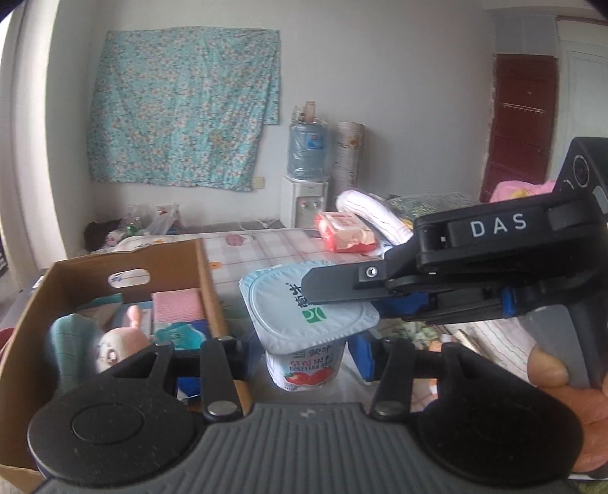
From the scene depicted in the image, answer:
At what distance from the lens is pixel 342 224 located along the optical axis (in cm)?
70.4

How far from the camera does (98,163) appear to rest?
4.702 feet

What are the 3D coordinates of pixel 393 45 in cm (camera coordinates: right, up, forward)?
(68.2, 169.9, 168.2)

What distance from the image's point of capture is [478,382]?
2.46 inches

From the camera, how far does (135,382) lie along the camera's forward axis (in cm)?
6.3

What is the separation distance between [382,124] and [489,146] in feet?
4.367

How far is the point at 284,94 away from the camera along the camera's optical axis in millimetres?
1683

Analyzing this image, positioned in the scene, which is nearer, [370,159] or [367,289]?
[367,289]

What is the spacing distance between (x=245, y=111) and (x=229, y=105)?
120 mm

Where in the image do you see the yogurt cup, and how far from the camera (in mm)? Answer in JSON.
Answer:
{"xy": [308, 331], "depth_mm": 129}

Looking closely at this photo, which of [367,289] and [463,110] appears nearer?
[367,289]

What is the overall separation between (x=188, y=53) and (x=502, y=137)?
109.77 inches

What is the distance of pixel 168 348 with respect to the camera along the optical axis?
0.089m

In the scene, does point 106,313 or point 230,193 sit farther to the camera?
point 230,193

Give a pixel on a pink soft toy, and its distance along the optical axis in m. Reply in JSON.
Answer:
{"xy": [118, 342], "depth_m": 0.265}

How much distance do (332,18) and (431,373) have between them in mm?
2291

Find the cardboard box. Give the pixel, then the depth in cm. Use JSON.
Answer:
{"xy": [114, 266], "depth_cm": 40.0}

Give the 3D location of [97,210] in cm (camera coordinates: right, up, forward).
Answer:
(-147.5, 35.6, 157.0)

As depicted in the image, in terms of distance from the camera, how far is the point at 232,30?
53.45 inches

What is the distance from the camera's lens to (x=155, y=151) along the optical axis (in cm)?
156.7
